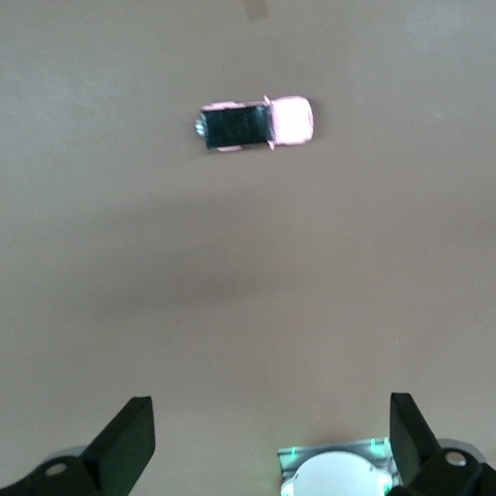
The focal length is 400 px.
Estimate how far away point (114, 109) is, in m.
0.481
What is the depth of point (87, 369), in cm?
61.1
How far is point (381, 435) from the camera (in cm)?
65.2
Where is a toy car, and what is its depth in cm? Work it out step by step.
Location: (253, 123)
Endpoints: (194, 126), (313, 120)
Size in the image = √((313 − 194)² + (126 − 120)²) = 119 px
Physical size ≈ 13.8 cm
Distance from the camera = focal length × physical size / size in the image = 400 × 13.8 / 119 = 46.4 cm
